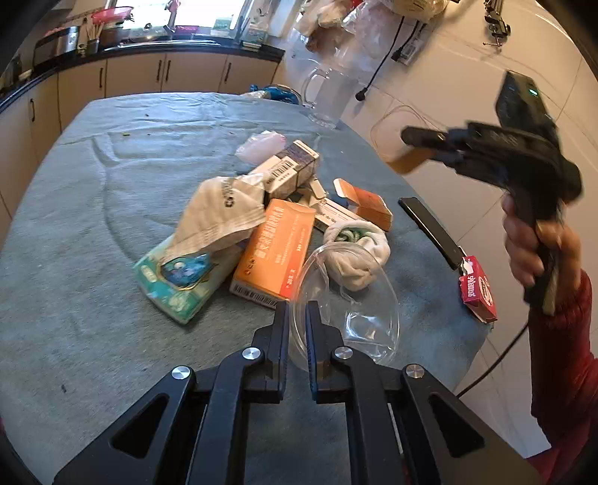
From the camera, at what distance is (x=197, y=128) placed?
310 millimetres

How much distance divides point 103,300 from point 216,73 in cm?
144.4

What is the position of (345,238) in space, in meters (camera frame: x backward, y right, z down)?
(-0.208, 0.044, -0.009)

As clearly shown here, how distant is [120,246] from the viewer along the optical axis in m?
0.153

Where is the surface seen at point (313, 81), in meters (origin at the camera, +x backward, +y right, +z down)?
(-0.464, 0.040, -0.418)

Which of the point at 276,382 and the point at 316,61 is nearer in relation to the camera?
the point at 276,382

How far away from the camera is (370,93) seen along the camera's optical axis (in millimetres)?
648

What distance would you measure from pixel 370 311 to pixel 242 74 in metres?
1.497

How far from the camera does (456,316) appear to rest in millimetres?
252

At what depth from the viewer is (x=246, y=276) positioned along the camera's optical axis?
157 millimetres

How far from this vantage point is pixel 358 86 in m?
0.677

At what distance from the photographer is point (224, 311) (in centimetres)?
15.9

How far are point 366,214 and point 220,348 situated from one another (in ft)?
0.770

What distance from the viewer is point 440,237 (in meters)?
0.357

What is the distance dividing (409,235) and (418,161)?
0.167m

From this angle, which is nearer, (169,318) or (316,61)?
(169,318)

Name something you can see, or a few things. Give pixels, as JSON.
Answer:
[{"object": "clear plastic bag", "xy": [348, 299]}]

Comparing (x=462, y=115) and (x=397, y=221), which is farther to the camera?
(x=462, y=115)
